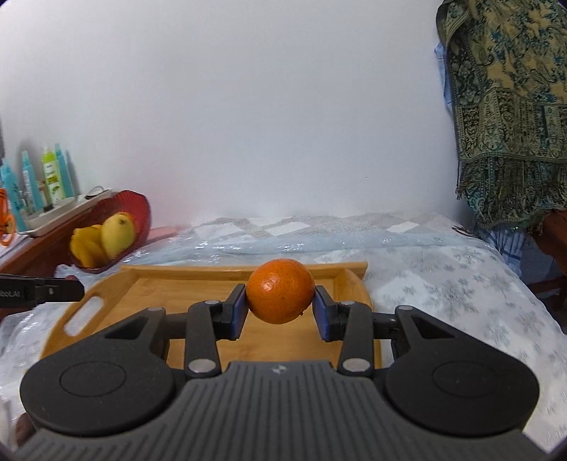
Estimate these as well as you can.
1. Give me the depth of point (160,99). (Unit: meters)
From the viewpoint of this photo, point (160,99) is 0.568 m away.
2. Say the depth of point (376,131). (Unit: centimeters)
Relative to the camera, point (376,131) sits at a depth of 53.6 cm.
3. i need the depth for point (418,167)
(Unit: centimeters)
Looking through the camera, point (418,167) is about 55.1 cm away.
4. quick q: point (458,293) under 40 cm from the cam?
Yes
